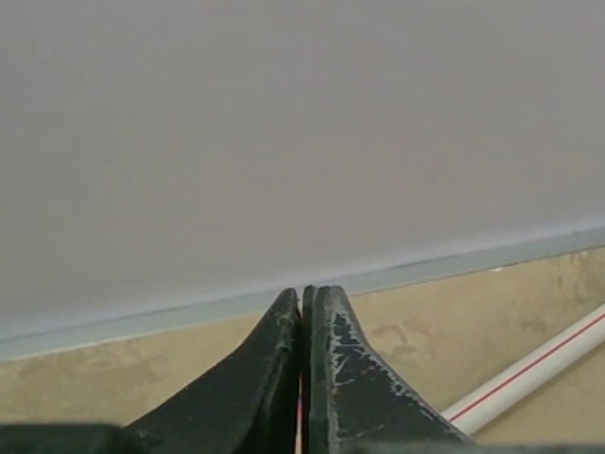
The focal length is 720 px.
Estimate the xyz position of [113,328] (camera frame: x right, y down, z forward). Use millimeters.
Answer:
(-158, 85, 623)

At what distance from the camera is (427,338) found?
0.603 metres

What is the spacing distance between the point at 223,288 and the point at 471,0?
0.320 meters

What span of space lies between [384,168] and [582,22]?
0.190m

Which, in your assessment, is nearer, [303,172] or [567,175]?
[303,172]

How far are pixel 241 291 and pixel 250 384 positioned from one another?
0.555 m

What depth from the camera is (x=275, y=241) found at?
0.611 metres

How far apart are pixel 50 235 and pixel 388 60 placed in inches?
11.24

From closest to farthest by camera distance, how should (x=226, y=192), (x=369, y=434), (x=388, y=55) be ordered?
1. (x=369, y=434)
2. (x=388, y=55)
3. (x=226, y=192)

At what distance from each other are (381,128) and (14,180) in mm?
269

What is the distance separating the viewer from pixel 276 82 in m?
0.500

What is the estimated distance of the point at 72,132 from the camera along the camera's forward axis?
495 millimetres

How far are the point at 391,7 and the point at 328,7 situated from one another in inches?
1.75

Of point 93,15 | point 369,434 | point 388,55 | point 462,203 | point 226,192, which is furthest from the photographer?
point 462,203

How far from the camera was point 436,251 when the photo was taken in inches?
26.28

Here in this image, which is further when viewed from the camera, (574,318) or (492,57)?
(574,318)

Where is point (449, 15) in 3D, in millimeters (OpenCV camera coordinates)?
(104, -149, 490)

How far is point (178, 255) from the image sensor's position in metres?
0.600

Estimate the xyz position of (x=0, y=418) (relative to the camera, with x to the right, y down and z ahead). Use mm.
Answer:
(-230, 145, 571)

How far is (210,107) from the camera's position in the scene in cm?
50.2

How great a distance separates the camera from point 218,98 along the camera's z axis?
1.637 ft

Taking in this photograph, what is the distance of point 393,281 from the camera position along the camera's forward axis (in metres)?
0.649
